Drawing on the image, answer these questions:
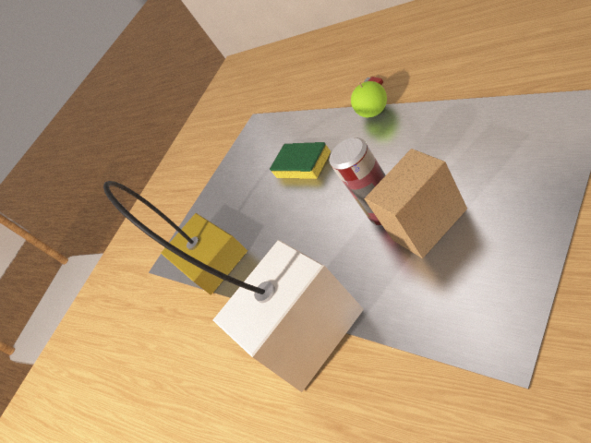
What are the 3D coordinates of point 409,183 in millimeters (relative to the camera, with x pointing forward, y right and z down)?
(598, 138, -46)

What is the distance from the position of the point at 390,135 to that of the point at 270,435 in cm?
49.4

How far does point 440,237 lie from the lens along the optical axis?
643 mm

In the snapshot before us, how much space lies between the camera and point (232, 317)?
594mm

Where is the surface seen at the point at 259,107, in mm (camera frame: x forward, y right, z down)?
(1111, -80, -256)

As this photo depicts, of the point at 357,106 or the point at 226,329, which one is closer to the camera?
the point at 226,329

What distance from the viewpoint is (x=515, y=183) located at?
63.6cm

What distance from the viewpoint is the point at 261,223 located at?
0.86 metres

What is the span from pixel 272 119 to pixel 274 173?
19.5 cm

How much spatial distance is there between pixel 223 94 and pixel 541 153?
0.82 metres

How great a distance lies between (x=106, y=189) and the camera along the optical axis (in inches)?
22.03

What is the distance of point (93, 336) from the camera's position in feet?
3.02

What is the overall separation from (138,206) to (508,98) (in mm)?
795

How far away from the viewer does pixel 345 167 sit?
24.49 inches

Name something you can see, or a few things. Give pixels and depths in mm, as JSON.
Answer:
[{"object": "can", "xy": [357, 171], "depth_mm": 627}, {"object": "sponge", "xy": [300, 160], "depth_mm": 862}, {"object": "box", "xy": [417, 201], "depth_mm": 591}]

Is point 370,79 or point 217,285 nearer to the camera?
point 217,285

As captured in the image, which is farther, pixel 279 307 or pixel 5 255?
pixel 5 255

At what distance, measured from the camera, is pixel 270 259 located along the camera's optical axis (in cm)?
62.0
